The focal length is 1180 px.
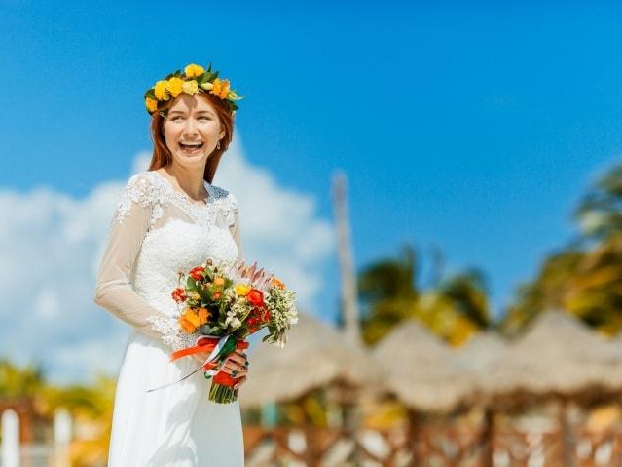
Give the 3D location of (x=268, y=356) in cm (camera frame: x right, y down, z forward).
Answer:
(-57, 164, 1578)

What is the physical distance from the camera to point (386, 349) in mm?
17888

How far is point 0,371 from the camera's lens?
32.1 metres

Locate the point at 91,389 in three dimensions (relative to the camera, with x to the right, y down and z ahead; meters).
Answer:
(-4.79, 3.39, 25.67)

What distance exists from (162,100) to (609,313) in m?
27.5

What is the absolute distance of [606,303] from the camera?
30079mm

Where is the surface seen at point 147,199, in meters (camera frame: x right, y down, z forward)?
(-0.56, -0.12, 4.02)

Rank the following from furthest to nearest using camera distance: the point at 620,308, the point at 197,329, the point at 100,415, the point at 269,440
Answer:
the point at 620,308 → the point at 100,415 → the point at 269,440 → the point at 197,329

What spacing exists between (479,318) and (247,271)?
3265 centimetres

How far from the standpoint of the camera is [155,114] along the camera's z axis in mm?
4163

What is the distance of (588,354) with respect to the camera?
17.1 metres

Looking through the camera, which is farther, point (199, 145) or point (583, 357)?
point (583, 357)

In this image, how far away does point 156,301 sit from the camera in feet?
13.1

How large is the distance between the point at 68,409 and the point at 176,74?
22455 millimetres

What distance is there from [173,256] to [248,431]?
10.4 m

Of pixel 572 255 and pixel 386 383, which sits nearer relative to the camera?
pixel 386 383

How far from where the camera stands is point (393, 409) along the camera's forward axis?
3303 cm

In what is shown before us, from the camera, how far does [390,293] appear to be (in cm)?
3525

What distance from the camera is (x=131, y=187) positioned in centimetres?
403

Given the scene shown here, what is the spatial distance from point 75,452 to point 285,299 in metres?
15.3

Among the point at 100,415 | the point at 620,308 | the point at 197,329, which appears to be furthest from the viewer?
the point at 620,308

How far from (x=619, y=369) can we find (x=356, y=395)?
377 centimetres

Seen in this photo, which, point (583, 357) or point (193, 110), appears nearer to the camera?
point (193, 110)
